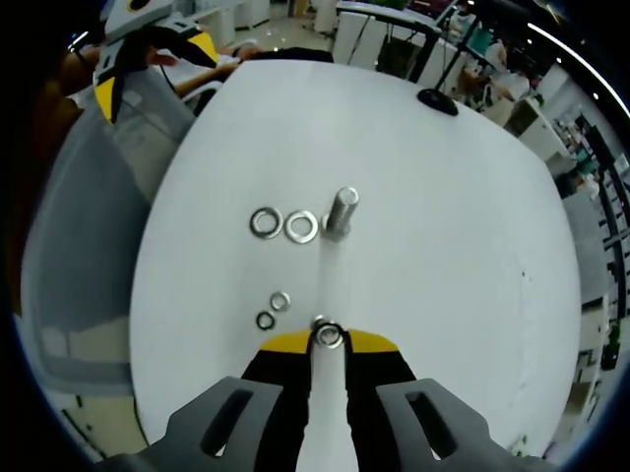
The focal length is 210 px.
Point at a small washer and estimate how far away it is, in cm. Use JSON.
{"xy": [300, 215], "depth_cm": 22.0}
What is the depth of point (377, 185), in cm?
24.7
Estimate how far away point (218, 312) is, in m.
0.177
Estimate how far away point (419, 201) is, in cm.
24.8
